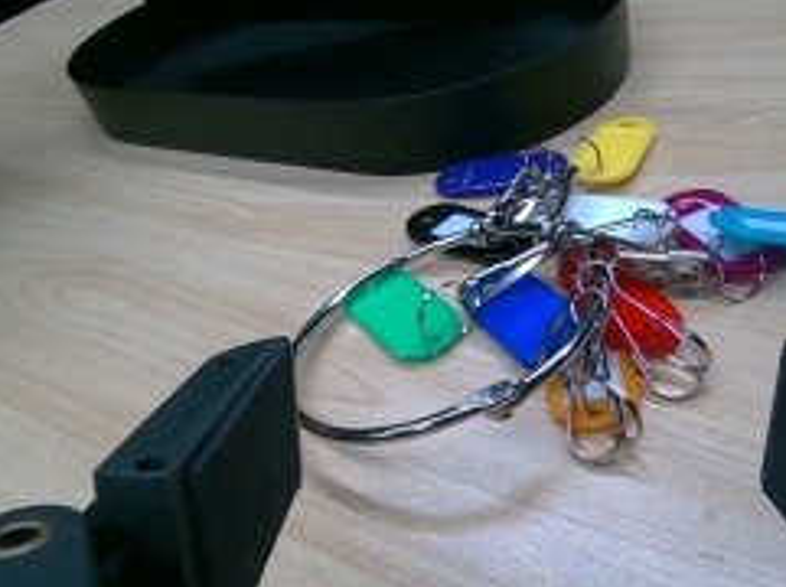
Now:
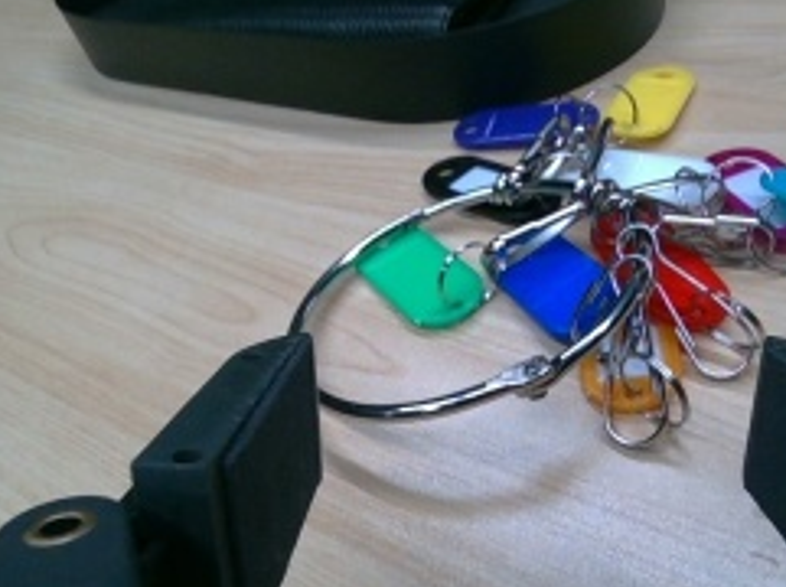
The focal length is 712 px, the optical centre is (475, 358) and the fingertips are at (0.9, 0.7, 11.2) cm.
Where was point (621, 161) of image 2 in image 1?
[588, 204]
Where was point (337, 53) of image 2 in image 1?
[328, 113]
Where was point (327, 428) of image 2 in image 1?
[314, 452]
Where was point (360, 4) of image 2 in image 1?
[348, 69]
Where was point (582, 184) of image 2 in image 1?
[548, 226]
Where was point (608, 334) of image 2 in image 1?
[568, 359]
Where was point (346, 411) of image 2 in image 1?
[333, 437]
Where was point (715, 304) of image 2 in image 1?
[668, 331]
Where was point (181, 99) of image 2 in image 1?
[183, 159]
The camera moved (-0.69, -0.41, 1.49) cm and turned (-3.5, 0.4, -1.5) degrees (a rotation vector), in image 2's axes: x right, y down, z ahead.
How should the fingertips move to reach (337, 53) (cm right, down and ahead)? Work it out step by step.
Match in image 1: (328, 113)
Lens distortion: small
With the camera's turn undone = (328, 113) rotated by (3.5, -0.4, 1.5) degrees = (326, 59)
Shift in x = 326 - 337 = -11 px
Pixels from centre = 326 - 475 = -149 px
Depth = (focal length * move right - pixels from centre * move ahead) / shift = (712 * (-0.69) - (-149) * 1.49) / (-11) = (-491.28 - (-222.01)) / (-11) = -269.27 / (-11) = 24.5 cm
Right of the camera = (x - centre x) * depth / focal length = (337 - 475) * 24.5 / 712 = -4.7 cm
Down from the camera = (y - centre y) * depth / focal length = (53 - 358) * 24.5 / 712 = -10.5 cm
Offset = (right, down, depth) - fingertips = (-4.7, -10.5, 24.5) - (0.9, 0.7, 11.2) = (-5.6, -11.2, 13.3) cm
Between the fingers? no
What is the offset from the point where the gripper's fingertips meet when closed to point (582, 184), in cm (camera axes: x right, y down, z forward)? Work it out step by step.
Match in image 1: (548, 226)
Lens distortion: small
With the camera's turn undone = (548, 226) rotated by (3.5, -0.4, 1.5) degrees = (548, 182)
Shift in x = 548 - 582 = -34 px
Pixels from centre = 548 - 475 = 73 px
Depth = (focal length * move right - pixels from centre * move ahead) / shift = (712 * (-0.69) - 73 * 1.49) / (-34) = (-491.28 - 108.77) / (-34) = -600.05 / (-34) = 17.6 cm
Right of the camera = (x - centre x) * depth / focal length = (582 - 475) * 17.6 / 712 = 2.6 cm
Down from the camera = (y - centre y) * depth / focal length = (184 - 358) * 17.6 / 712 = -4.3 cm
Offset = (right, down, depth) - fingertips = (2.6, -4.3, 17.6) - (0.9, 0.7, 11.2) = (1.7, -5.0, 6.4) cm
Between the fingers? no
